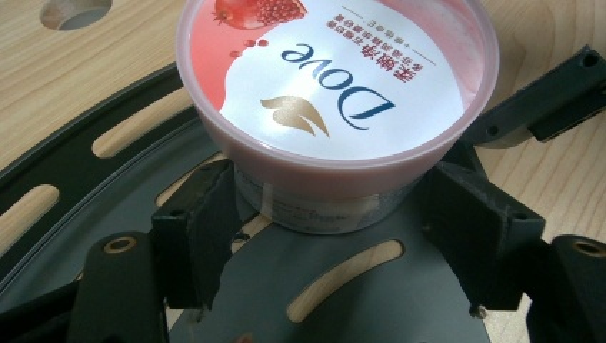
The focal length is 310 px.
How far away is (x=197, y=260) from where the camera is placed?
69 millimetres

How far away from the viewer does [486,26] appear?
0.314 ft

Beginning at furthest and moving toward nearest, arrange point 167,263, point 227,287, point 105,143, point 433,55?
point 105,143 → point 227,287 → point 433,55 → point 167,263

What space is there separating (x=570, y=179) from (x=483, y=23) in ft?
0.352

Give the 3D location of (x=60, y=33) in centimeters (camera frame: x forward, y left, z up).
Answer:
(21.1, 16.6, 9.5)

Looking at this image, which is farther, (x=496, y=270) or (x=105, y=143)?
(x=105, y=143)

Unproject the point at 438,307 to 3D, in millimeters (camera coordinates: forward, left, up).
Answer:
(124, -54, -55)

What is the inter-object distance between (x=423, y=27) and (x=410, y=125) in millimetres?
39

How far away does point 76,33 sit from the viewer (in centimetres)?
21.0

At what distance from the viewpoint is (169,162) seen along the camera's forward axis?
0.516ft

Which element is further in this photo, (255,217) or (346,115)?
(255,217)

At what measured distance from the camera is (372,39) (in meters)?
0.096

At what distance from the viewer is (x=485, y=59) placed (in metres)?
0.091

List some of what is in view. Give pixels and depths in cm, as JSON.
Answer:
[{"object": "dark slotted holder", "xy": [336, 285], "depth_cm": 12.9}]

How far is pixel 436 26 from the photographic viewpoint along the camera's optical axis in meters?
0.098

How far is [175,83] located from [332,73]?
9.5 cm

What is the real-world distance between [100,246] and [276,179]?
4.0cm

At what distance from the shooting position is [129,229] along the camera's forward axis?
0.141m
